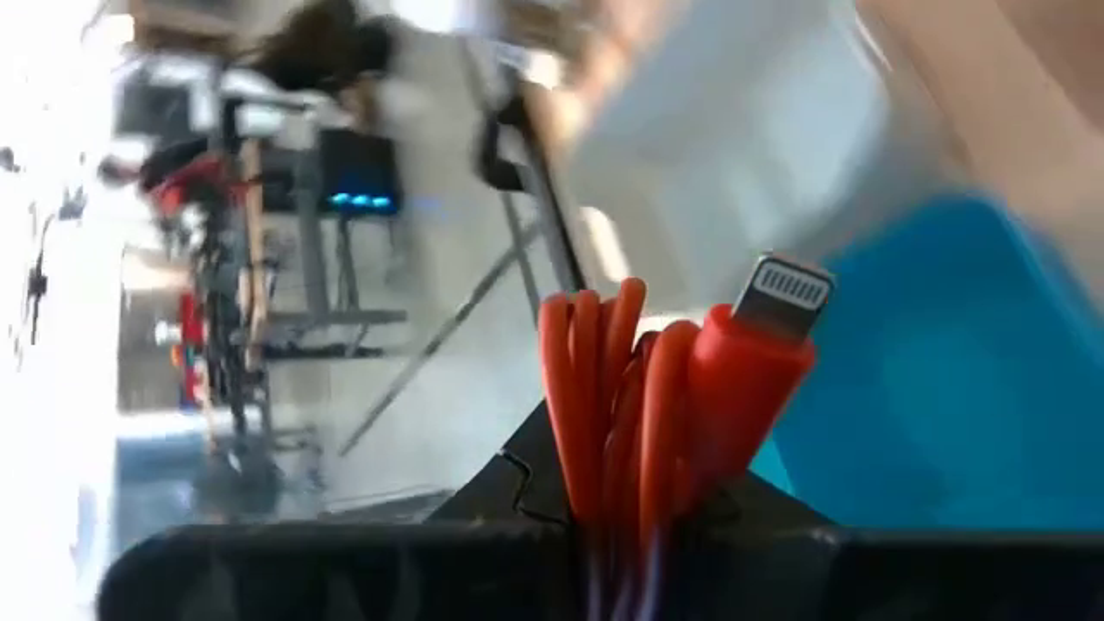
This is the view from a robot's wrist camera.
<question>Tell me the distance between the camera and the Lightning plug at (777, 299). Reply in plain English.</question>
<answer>0.074 meters.</answer>
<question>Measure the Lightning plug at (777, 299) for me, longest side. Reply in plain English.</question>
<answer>Probably 0.029 meters.</answer>
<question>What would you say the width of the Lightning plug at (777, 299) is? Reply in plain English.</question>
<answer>Best guess: 0.013 meters.</answer>
